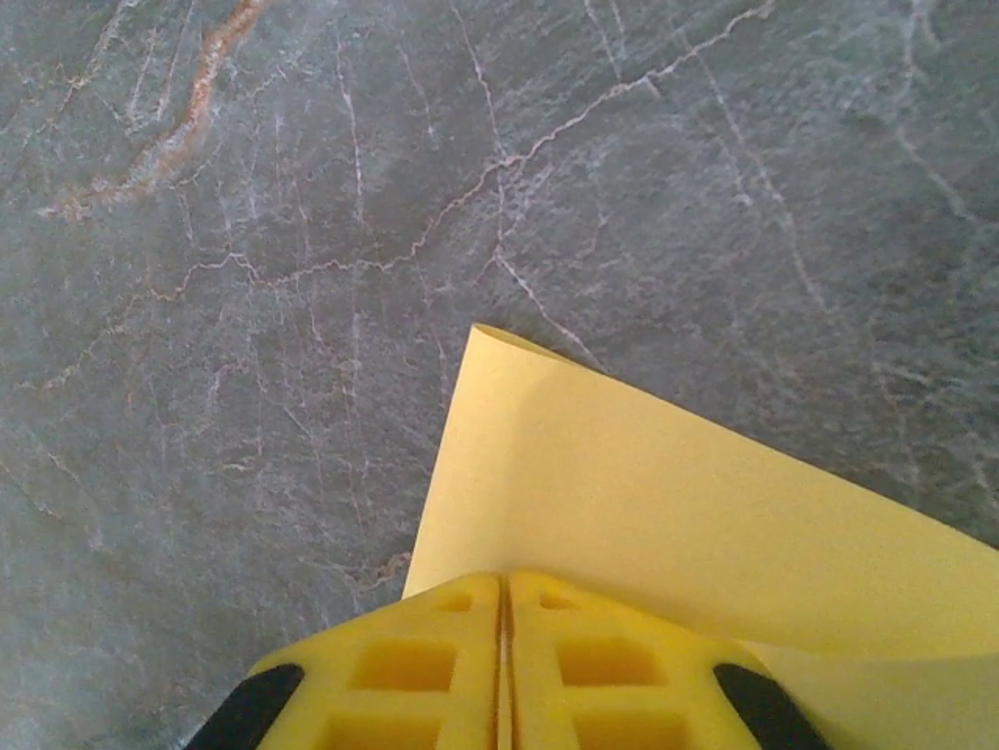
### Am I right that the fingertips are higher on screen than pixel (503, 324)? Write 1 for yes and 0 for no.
0

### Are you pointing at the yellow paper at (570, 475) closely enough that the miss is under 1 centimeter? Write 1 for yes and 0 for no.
0

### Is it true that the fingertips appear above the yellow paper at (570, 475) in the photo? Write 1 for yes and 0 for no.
0

